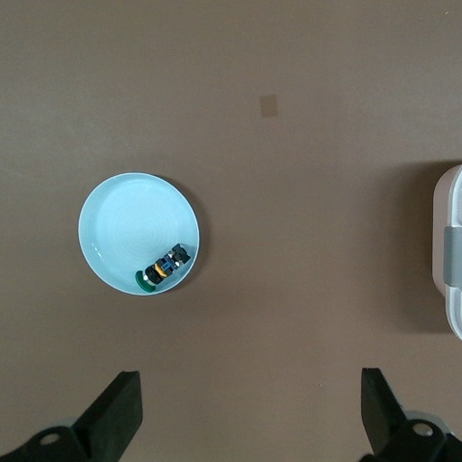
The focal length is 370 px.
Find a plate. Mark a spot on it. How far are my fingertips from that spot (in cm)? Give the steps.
Where the fingertips would meet: pixel (253, 376), depth ≈ 16.4 cm
Plate: pixel (134, 217), depth ≈ 56.5 cm
Forward = object depth - fingertip depth = 56.5 - 16.4 = 40.1 cm
Right of the fingertips ≈ -20.7 cm
Down from the fingertips ≈ -9.0 cm
Straight-line distance = √(forward² + right² + down²) = √(40.1² + (-20.7)² + (-9.0)²) = 46.0 cm
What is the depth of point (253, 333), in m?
0.583
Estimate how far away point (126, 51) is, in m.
0.525
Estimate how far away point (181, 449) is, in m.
0.628
